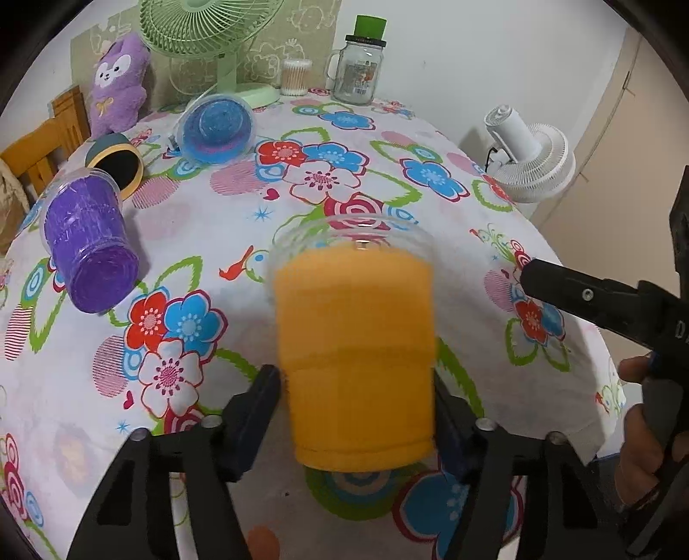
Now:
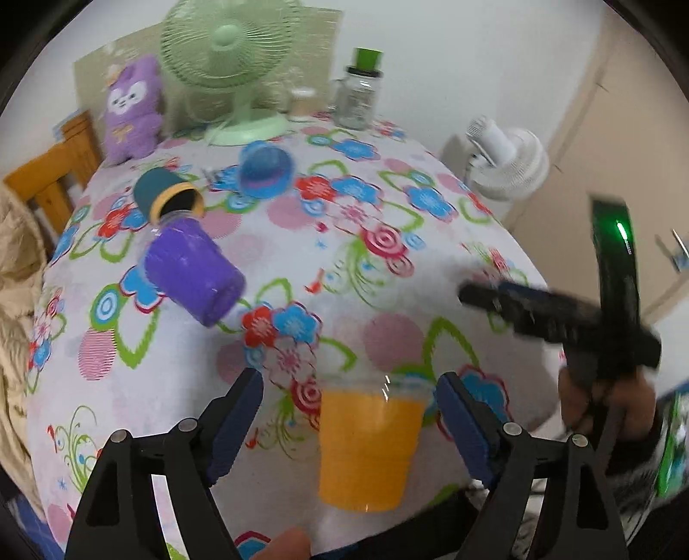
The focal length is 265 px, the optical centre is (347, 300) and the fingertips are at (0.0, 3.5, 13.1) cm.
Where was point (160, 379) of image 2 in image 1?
[48, 368]
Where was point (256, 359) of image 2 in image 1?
[132, 367]
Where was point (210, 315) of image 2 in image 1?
[86, 297]
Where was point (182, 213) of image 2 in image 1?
[89, 171]
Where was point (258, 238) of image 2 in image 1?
[187, 206]
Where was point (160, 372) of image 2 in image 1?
[49, 361]
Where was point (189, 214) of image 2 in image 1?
[97, 172]
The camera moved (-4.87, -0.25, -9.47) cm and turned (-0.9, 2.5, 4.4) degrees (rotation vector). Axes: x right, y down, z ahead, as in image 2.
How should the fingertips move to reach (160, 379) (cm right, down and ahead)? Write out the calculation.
Match in image 1: (48, 368)
Lens distortion: too large to triangulate
Depth ≈ 17.1 cm
Right of the camera ≈ -15.3 cm
Down from the camera ≈ 6.4 cm
Offset = (right, down, depth) - fingertips = (-15.3, 6.4, 17.1) - (0.0, 3.5, 13.1) = (-15.3, 2.9, 4.0) cm
Is that point where the fingertips would close? no
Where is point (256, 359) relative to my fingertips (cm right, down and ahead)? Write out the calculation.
Match in image 1: (132, 367)
Lens distortion: too large to triangulate
Depth ≈ 19.8 cm
Right of the camera ≈ -7.2 cm
Down from the camera ≈ 4.7 cm
Offset = (right, down, depth) - fingertips = (-7.2, 4.7, 19.8) - (0.0, 3.5, 13.1) = (-7.2, 1.2, 6.7) cm
Is that point where the fingertips would close? no
